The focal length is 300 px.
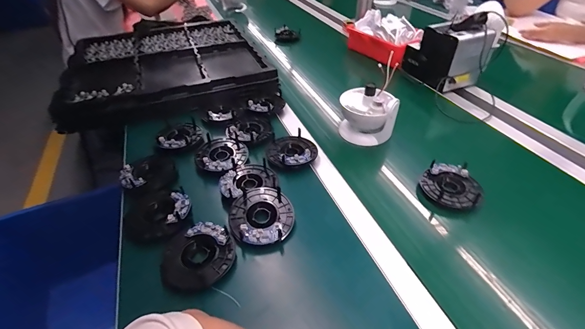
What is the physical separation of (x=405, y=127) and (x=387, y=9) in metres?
0.474

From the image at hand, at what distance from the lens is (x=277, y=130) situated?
26.27 inches

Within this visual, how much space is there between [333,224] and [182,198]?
261 mm

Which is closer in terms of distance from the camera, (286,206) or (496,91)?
(286,206)

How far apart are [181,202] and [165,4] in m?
1.242

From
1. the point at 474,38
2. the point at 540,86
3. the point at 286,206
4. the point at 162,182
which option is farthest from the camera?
the point at 540,86

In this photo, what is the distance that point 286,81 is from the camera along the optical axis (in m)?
0.791

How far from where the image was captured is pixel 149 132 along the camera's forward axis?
2.199ft

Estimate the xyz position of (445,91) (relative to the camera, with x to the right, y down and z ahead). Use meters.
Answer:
(0.413, -0.198, 0.807)

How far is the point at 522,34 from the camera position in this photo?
110.9 centimetres

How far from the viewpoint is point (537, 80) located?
4.742ft

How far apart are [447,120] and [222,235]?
72.9 cm

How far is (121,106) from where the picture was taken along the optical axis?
0.716 m

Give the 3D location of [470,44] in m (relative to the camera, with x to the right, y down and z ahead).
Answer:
(0.439, -0.297, 0.737)

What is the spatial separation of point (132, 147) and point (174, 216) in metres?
0.253

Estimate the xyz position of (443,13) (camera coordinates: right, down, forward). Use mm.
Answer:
(573, -575, 1138)

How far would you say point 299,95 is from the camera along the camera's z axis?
76.5 centimetres

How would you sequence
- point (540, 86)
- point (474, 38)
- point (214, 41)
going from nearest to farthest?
point (474, 38) < point (214, 41) < point (540, 86)

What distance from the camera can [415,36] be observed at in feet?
3.014

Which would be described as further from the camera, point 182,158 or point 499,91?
point 499,91

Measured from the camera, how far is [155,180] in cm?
54.4

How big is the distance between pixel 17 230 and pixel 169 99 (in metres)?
0.467

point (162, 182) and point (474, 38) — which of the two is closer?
point (162, 182)
